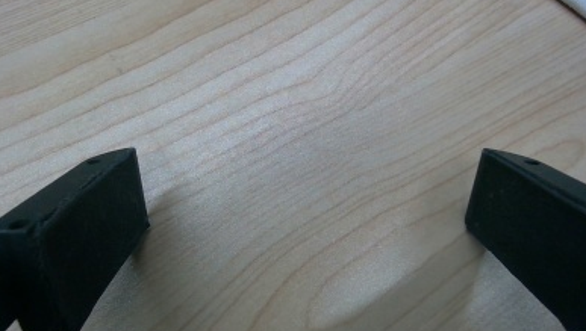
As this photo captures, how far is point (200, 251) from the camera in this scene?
94 mm

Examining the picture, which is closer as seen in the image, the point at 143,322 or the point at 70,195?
the point at 70,195

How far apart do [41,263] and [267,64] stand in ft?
0.30

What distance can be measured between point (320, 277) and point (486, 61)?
3.99 inches

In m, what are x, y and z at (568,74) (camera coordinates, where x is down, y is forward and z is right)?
(-0.034, 0.124, 0.102)

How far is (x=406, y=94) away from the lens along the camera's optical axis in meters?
0.12

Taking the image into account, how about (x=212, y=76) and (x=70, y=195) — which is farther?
(x=212, y=76)

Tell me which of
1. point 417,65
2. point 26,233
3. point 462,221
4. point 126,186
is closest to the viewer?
point 26,233

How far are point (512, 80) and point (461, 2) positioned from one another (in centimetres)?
4.0

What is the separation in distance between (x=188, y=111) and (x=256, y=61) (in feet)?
0.10

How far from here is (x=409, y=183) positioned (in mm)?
105

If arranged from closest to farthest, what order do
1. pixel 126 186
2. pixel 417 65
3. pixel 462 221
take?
pixel 126 186
pixel 462 221
pixel 417 65

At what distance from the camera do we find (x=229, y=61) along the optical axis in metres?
0.12

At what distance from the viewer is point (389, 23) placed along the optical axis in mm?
130

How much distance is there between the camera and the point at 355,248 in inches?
3.81

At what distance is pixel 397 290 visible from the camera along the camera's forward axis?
0.09m

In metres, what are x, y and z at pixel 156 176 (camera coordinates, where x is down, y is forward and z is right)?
(0.003, 0.102, -0.043)

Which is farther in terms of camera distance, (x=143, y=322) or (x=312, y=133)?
(x=312, y=133)

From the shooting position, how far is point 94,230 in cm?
6.5

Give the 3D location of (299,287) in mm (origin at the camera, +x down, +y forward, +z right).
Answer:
(34, 92, 2)

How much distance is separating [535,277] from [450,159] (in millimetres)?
50

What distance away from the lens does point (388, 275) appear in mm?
94

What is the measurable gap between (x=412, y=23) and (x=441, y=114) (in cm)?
4.1
